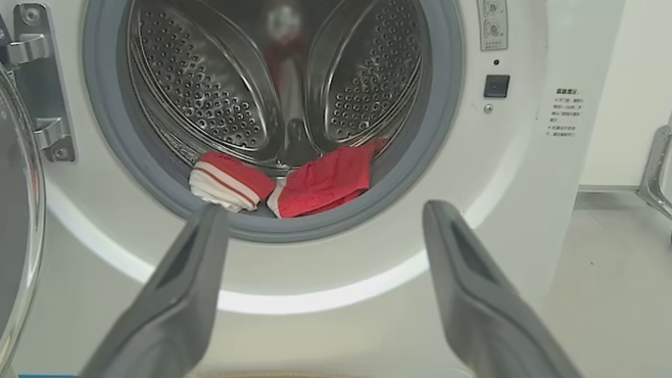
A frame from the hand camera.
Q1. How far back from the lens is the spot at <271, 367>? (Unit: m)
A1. Around 0.547 metres.

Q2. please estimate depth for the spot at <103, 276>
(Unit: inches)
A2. Somewhere near 19.0 inches.

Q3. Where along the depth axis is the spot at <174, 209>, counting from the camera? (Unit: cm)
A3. Its depth is about 47.1 centimetres.

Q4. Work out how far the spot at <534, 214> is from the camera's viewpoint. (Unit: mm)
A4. It's about 488 millimetres away.

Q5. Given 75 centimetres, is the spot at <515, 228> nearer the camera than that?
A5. Yep.

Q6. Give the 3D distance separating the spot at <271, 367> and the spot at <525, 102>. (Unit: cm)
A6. It comes to 37.4 centimetres.

